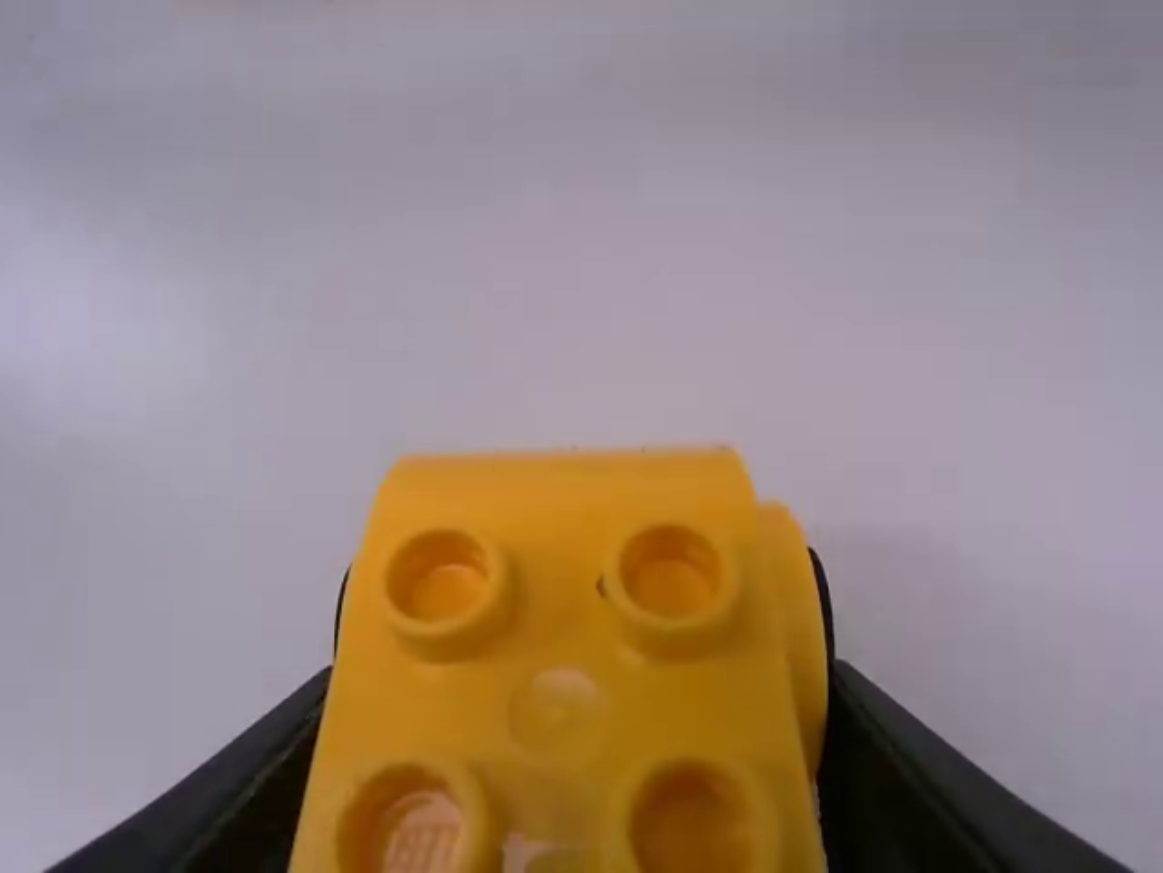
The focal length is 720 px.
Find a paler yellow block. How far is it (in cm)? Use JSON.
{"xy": [578, 681], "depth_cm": 6.7}
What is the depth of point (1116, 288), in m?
0.14
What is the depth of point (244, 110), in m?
0.23
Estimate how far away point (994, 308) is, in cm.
14.3
